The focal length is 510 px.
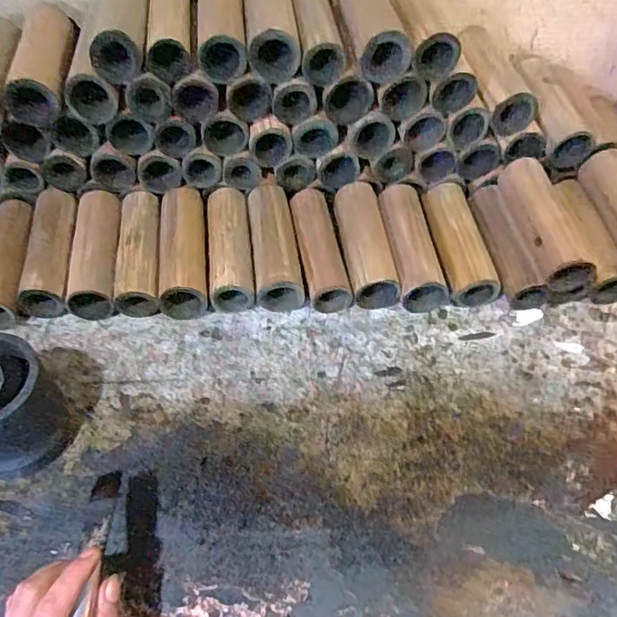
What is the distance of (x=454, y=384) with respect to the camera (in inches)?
22.68

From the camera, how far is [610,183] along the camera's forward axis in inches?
26.03

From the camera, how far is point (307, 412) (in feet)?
1.744

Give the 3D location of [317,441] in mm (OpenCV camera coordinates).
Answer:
(8, 138, 509)

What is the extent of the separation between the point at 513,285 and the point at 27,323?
22.77 inches

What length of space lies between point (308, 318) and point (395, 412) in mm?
156

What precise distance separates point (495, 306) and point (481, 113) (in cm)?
23.6

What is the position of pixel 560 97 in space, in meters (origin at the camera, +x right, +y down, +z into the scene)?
(0.324, -0.270, 0.719)

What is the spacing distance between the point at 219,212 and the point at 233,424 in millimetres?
287

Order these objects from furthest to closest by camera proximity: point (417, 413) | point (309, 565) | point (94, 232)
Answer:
point (94, 232)
point (417, 413)
point (309, 565)

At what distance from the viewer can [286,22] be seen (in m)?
0.603

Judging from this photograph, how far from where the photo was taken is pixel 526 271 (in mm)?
626

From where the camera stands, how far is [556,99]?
712 mm

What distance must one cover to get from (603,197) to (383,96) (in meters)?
0.296

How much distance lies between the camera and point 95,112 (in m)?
0.593

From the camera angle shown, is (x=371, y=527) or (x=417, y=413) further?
(x=417, y=413)

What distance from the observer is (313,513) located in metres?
0.460

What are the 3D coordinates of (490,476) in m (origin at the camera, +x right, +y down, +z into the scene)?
(0.179, 0.169, 0.504)

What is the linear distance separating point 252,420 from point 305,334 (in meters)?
0.132

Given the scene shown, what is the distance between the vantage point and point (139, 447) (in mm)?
477

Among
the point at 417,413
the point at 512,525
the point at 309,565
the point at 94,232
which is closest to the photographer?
the point at 309,565

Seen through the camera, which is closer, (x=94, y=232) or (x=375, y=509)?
(x=375, y=509)

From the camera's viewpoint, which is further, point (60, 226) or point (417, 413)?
point (60, 226)
